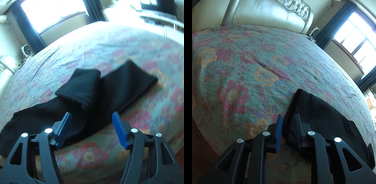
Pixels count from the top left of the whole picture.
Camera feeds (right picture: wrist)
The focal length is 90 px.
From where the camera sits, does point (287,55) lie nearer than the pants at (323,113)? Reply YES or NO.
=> NO.
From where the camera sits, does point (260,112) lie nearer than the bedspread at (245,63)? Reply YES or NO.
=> YES.
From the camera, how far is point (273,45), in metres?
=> 0.391 metres.
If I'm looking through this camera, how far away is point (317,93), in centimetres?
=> 32.0 centimetres.
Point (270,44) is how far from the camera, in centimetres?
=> 38.5 centimetres.
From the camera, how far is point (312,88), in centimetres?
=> 32.0 centimetres.
